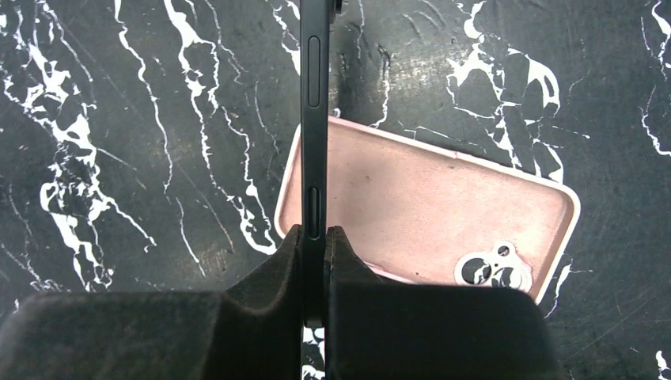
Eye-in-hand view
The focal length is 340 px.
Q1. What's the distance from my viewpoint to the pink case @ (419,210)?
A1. About 18.9 centimeters

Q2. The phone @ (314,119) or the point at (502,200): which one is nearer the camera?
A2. The phone @ (314,119)

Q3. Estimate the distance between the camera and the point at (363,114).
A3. About 18.9 centimeters

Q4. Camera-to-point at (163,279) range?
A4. About 23.0 centimeters

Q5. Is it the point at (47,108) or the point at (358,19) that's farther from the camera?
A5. The point at (47,108)

